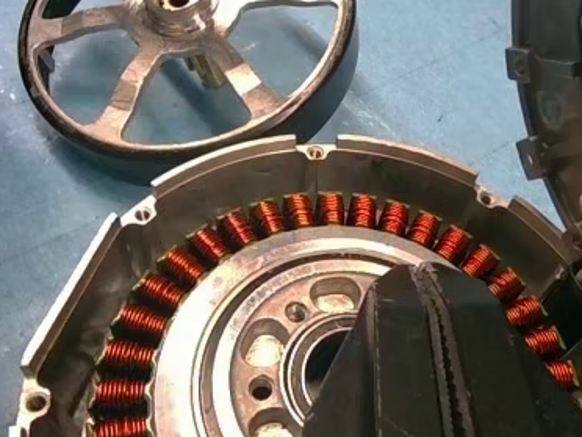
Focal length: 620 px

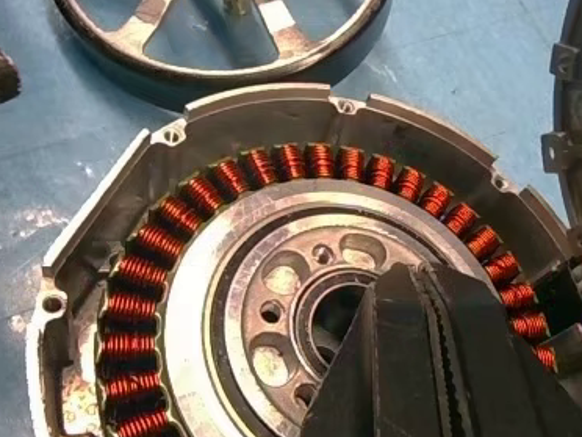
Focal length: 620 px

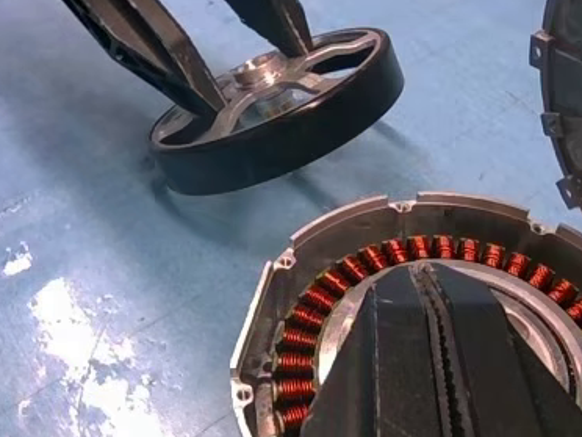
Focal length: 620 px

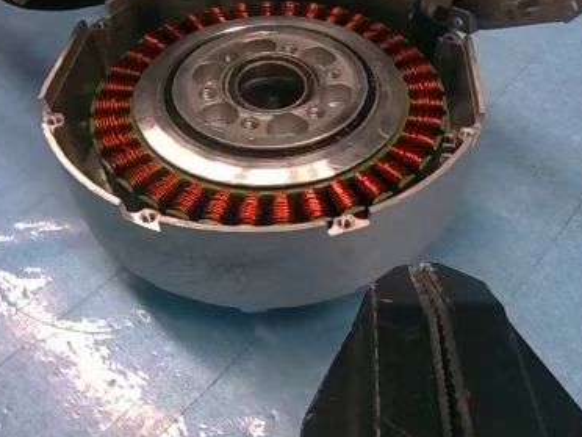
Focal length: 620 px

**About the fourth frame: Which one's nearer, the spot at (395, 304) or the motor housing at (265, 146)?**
the spot at (395, 304)

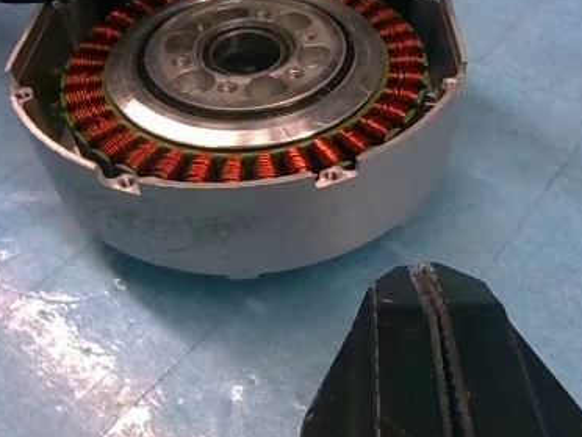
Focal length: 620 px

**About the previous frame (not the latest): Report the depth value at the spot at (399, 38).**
about 16 centimetres

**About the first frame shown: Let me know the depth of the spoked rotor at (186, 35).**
about 16 centimetres

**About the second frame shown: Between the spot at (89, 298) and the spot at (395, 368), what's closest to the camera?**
the spot at (395, 368)

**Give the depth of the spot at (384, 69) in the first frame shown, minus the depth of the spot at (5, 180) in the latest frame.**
3 centimetres

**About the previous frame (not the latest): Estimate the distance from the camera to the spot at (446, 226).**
about 14 centimetres

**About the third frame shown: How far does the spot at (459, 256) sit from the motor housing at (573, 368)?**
about 4 centimetres

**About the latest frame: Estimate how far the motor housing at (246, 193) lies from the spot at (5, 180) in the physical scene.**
about 8 centimetres

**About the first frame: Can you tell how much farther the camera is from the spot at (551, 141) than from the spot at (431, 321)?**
about 3 centimetres

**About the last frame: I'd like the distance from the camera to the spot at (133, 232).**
about 13 centimetres

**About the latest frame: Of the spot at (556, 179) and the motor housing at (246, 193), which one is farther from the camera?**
the spot at (556, 179)

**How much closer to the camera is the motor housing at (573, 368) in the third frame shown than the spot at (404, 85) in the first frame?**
5 centimetres

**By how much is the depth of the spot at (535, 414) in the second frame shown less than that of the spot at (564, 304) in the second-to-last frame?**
7 centimetres

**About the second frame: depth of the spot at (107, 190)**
about 10 centimetres

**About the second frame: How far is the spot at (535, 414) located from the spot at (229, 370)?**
about 5 centimetres

